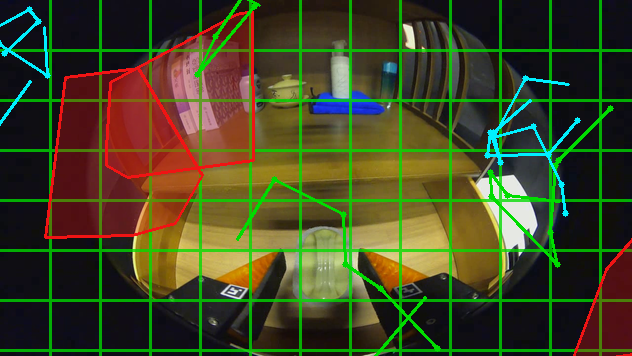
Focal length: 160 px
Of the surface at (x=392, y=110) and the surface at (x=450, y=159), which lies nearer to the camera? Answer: surface at (x=450, y=159)
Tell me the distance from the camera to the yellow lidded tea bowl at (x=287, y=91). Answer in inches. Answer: 10.3
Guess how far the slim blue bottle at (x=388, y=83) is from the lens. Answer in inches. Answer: 10.7
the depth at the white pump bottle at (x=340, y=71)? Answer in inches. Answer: 10.3
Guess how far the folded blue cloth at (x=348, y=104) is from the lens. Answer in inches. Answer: 10.2
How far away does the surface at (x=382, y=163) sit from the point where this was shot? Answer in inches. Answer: 6.3
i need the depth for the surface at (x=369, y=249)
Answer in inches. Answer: 8.0
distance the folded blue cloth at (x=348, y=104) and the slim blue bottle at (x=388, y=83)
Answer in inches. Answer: 5.6
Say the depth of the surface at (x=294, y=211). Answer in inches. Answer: 9.9
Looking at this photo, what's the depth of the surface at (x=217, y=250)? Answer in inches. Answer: 7.7
